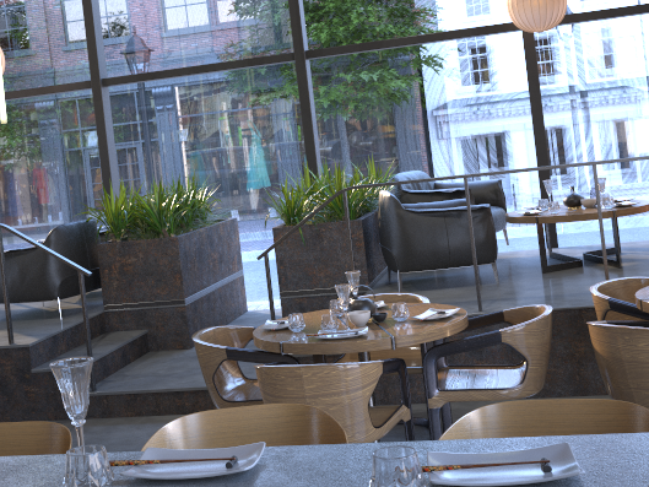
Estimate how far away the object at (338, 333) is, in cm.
520.6
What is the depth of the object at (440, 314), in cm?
542.9
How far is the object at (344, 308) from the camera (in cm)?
533.8
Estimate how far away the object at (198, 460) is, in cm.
203.4
